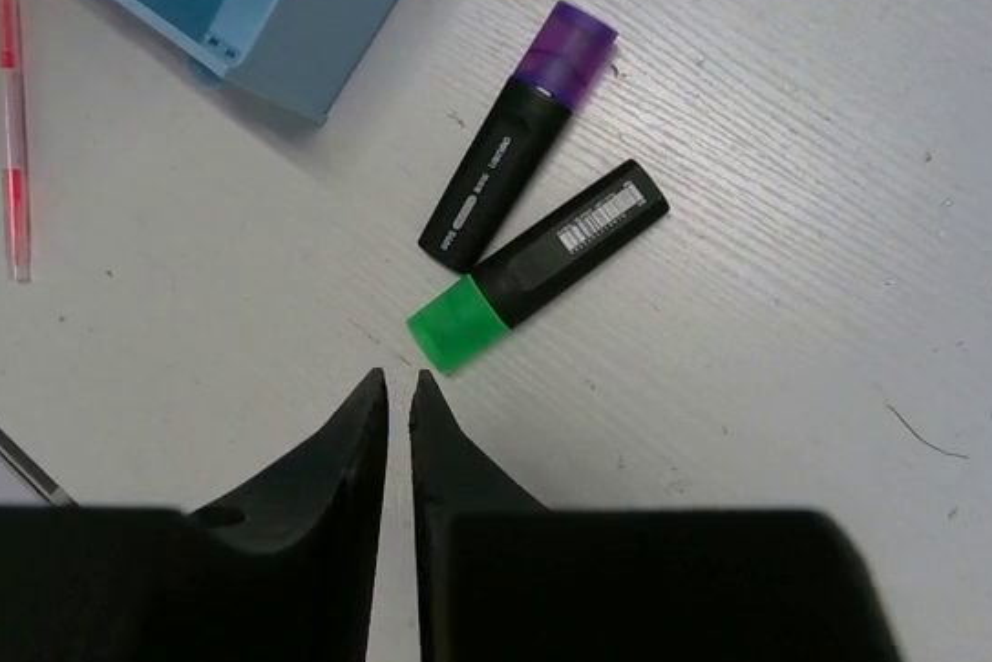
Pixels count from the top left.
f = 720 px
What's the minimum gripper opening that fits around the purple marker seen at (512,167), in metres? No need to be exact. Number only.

0.03

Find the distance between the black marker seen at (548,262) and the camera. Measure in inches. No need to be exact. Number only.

10

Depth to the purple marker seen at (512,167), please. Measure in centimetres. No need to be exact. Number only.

26

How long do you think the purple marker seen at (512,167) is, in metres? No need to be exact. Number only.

0.10

